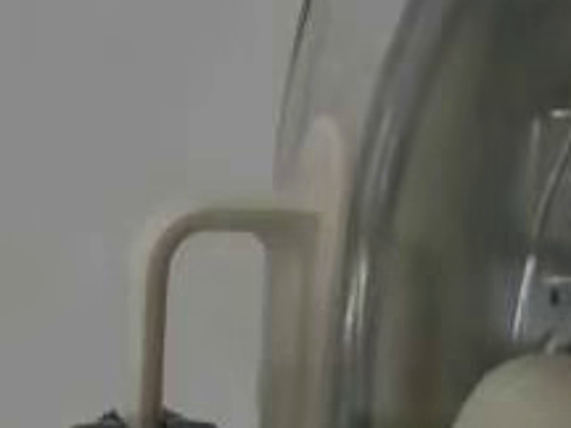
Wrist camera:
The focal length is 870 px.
[request] how far between the point at x=77, y=257 and the point at x=218, y=109
In centimetres, please. Leave out the unit.
[reply] 12.2
[request] Depth check: is the point at x=112, y=321 in front of the point at x=511, y=426 from the camera's point of view? (yes/no)
[reply] no
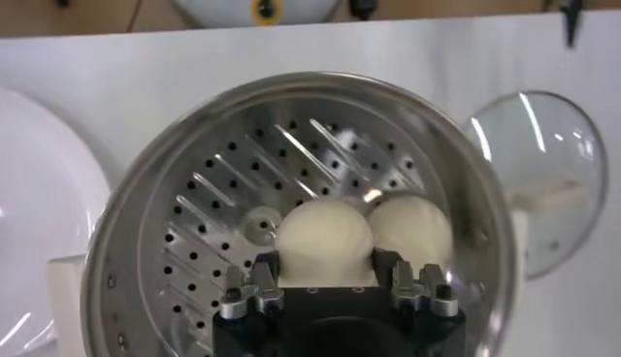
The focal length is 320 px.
[request] how far between the point at x=570, y=65 and the point at x=418, y=76
In centimetres, please. Leave out the unit.
[reply] 24.5
[request] Depth check: is the point at x=312, y=137 in front of the point at x=227, y=308 from the camera's point of view? (yes/no)
[reply] no
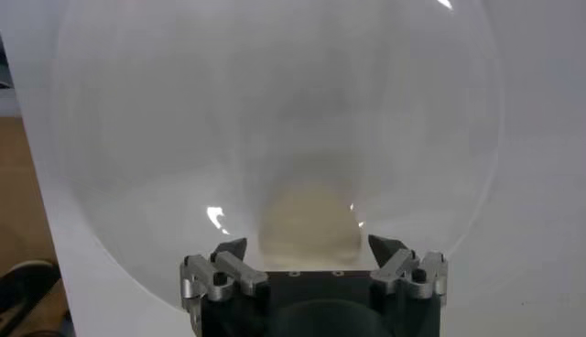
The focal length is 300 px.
[request] how far between the point at x=235, y=92 and the point at x=488, y=111
In centimetres, please. Leave out the unit.
[reply] 19.2
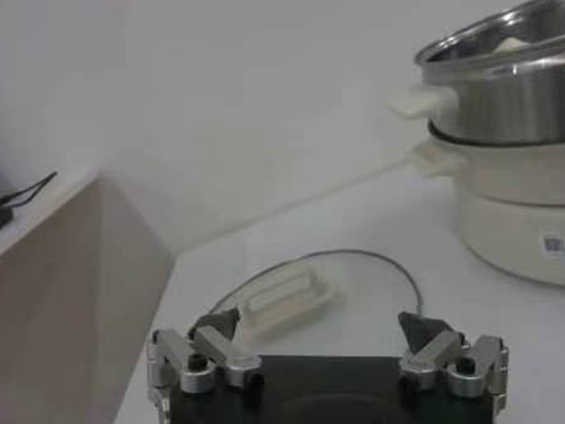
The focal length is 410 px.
[request] how far between the point at x=9, y=161 and the point at x=466, y=129
In centimetres, please. Leave out the unit.
[reply] 72.3
